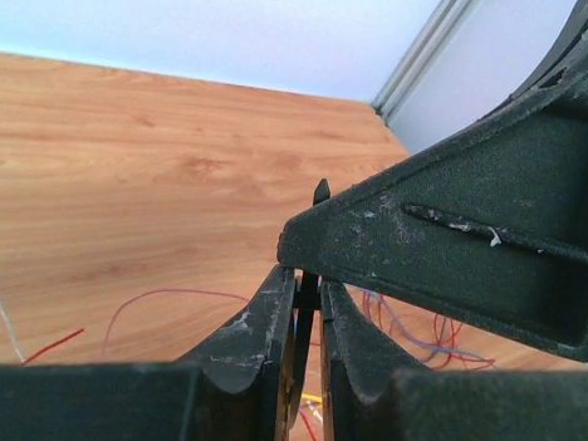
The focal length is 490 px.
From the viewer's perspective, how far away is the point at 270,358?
0.08 meters

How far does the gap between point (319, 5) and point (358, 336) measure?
614 millimetres

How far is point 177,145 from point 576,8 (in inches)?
15.69

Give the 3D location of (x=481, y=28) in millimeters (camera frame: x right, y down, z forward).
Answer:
(276, -282, 708)

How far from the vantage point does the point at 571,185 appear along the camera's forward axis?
0.394ft

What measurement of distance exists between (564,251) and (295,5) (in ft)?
1.88

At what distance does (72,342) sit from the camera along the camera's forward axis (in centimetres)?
30.6

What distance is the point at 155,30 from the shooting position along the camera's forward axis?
0.55 metres

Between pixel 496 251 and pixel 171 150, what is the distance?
0.40 metres

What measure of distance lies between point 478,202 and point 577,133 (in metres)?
0.03

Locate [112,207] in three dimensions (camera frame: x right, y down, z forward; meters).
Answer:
(-0.145, -0.010, 0.395)

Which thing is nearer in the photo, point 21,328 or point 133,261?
point 21,328

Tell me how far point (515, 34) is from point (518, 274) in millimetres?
662

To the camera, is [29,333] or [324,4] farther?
[324,4]

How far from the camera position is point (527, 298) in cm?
12.4

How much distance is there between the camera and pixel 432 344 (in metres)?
0.46

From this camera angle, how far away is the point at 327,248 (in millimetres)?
132

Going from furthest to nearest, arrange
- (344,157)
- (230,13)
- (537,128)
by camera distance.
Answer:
(344,157)
(230,13)
(537,128)

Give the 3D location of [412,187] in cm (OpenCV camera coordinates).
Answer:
(3.1, -0.8, 12.7)

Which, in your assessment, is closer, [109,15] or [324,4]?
[109,15]

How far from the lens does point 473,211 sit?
125 millimetres

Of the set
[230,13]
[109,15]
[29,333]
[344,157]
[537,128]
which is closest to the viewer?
[537,128]

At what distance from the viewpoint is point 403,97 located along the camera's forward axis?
0.82 metres
